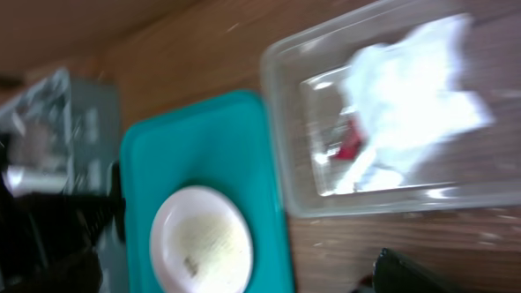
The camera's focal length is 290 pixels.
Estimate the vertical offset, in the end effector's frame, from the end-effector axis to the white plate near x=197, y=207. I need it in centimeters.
down by 19.3
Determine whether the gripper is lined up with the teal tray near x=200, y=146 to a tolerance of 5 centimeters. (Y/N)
N
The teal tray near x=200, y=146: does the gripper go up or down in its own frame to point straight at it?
down
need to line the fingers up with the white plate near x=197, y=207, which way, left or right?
left
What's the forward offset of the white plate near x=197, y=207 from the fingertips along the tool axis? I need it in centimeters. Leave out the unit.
31.2
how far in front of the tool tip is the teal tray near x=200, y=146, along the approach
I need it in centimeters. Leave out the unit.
36.1
